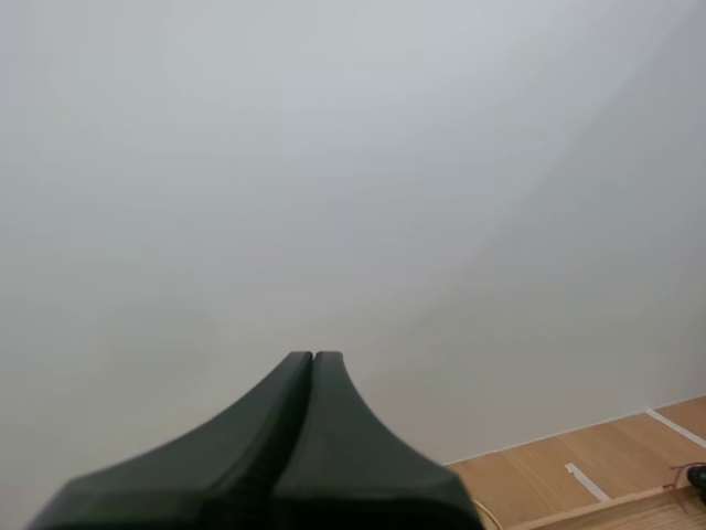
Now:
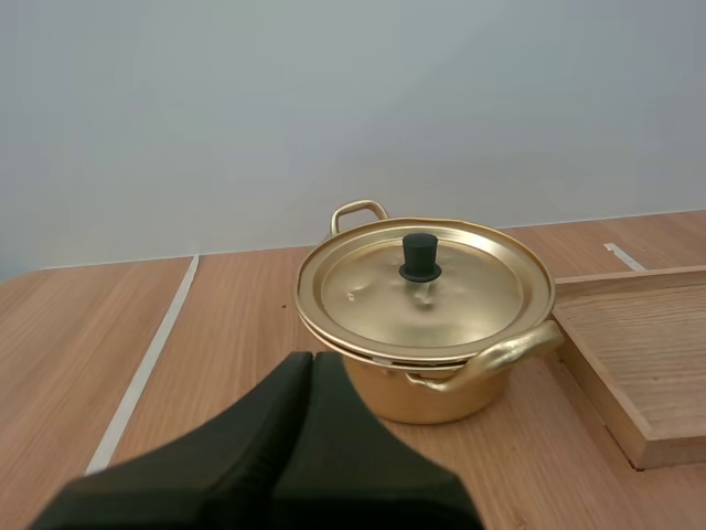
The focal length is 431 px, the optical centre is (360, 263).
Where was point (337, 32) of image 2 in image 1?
[317, 336]
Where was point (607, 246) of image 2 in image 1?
[568, 467]
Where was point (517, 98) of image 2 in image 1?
[464, 357]
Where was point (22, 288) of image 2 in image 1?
out of view
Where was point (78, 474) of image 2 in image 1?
out of view
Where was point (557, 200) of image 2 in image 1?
[517, 426]
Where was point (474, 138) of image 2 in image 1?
[437, 391]
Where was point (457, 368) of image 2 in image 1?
out of view
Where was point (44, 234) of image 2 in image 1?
out of view
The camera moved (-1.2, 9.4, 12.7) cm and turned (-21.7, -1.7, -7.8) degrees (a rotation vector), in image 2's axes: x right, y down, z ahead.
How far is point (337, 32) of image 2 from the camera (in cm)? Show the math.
Same point in image 1: (317, 336)
Lens distortion: small
Corrected for the turn = (317, 336) rotated by (21.7, 1.7, 7.8) degrees = (331, 165)
Disparity in y = 165 − 32 = 133 px
Pixels from centre = 165 − 263 = -98 px
Depth = (focal length × move down − pixels from centre × move ahead) ÷ disparity = (431 × 9.4 − (-98) × 12.7) ÷ 133 = (4051.4 − (-1244.6)) ÷ 133 = 5296 ÷ 133 = 39.8 cm
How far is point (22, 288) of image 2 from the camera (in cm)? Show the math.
Same point in image 1: out of view, so can't triangulate
Depth by eye ≈ 45.0 cm
